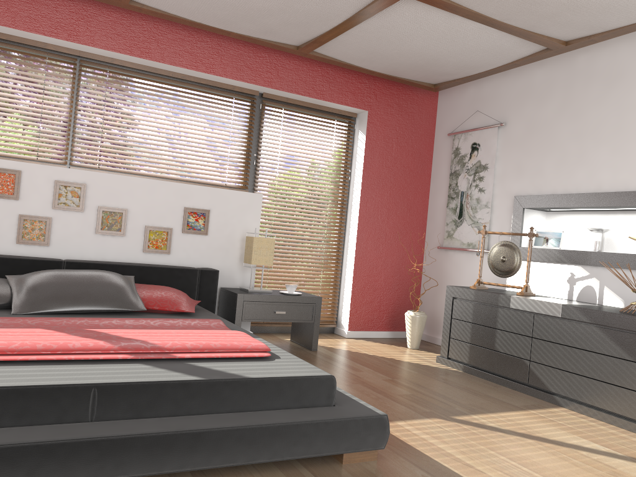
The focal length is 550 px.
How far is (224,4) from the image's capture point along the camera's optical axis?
3.57 meters

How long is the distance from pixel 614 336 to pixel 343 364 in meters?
1.73

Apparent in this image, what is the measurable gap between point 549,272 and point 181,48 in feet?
10.8

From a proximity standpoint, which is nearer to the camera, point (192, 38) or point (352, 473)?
point (352, 473)

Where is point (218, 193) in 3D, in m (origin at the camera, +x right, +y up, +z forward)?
(-0.78, 0.36, 4.35)

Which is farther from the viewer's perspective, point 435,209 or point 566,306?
point 435,209

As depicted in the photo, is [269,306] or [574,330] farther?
[269,306]

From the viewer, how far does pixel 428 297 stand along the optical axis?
17.5 feet

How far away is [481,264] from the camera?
4228mm

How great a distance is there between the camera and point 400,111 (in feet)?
17.3

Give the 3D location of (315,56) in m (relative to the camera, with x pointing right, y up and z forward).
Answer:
(-0.02, 1.49, 4.52)

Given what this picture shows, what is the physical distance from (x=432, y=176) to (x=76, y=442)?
4393mm

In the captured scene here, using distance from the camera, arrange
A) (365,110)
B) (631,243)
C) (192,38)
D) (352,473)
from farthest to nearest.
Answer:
1. (365,110)
2. (192,38)
3. (631,243)
4. (352,473)

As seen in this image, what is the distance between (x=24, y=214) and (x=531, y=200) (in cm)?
371

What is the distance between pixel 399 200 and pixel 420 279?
0.82 meters

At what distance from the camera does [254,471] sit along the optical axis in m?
1.98

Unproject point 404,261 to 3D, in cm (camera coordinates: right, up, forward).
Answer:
(83, -22, 534)

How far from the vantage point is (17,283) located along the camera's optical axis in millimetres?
3161

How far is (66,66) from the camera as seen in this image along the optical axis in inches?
160

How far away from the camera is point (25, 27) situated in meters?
3.78

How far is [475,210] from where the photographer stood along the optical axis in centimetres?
485

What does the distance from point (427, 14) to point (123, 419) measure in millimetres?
2975

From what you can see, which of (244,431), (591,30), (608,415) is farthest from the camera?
(591,30)
